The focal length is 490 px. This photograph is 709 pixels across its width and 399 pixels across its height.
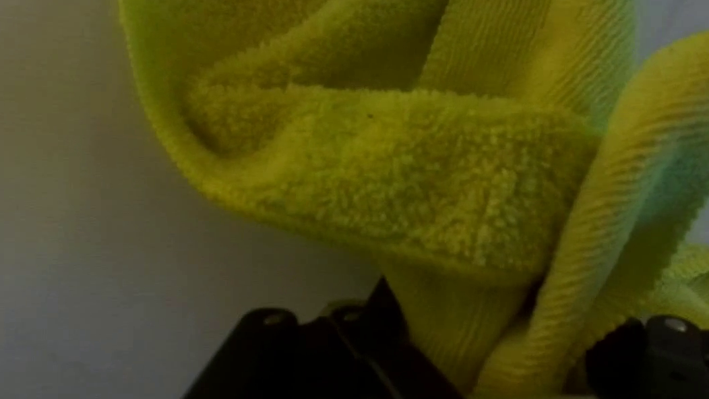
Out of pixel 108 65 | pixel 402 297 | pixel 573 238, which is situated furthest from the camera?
pixel 108 65

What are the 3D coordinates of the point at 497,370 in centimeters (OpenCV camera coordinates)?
(3.3, 4.0, 11.2)

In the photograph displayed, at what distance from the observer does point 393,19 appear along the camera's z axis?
140mm

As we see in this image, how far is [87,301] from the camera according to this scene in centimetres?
17.2

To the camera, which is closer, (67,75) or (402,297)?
(402,297)

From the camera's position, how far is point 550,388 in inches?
4.30

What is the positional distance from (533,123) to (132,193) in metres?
0.128

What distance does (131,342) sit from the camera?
17.2 centimetres

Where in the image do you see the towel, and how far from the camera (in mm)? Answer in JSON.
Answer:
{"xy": [397, 175], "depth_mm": 112}

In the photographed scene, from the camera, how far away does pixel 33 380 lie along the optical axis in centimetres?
17.6

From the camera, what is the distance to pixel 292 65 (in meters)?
0.142

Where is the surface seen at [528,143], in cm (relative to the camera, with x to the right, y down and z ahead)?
(3.7, -1.2, 10.5)

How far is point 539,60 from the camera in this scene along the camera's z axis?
0.420 ft

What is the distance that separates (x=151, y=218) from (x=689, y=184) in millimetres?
153

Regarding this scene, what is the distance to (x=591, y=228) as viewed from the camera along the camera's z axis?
9.9 centimetres

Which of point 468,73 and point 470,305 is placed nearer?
point 470,305

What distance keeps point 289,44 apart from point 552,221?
86 mm

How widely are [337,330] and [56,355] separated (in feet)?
0.383
